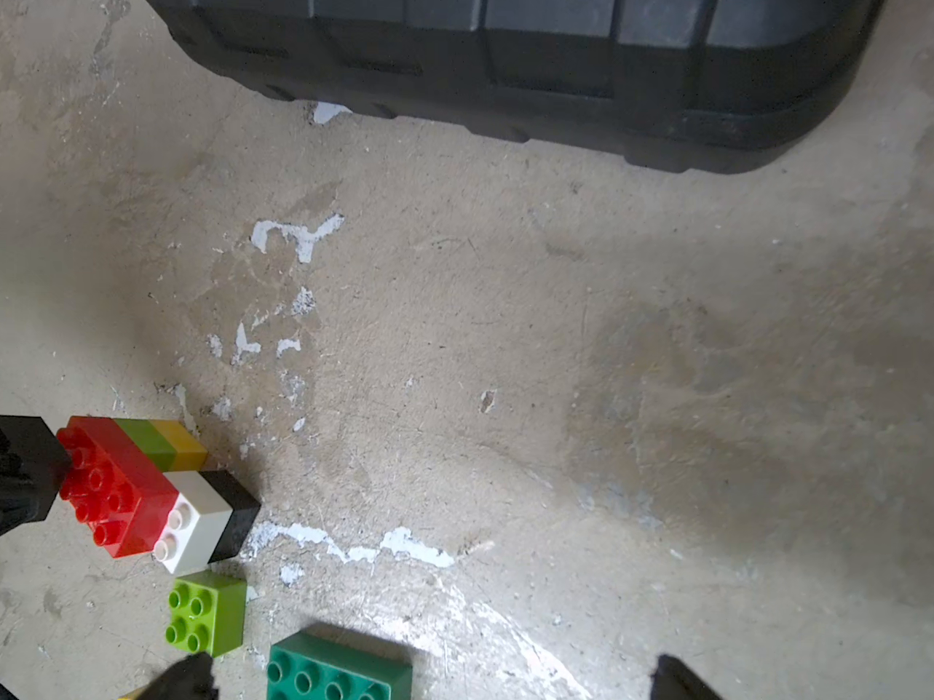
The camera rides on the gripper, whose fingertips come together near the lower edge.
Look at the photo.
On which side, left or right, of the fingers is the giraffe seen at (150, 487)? Left, no doubt.
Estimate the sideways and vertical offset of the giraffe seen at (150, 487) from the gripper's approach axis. The gripper should go 12.3 centimeters to the left and 4.1 centimeters down.
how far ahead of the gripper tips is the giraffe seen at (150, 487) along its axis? Something like 11.8 centimeters.
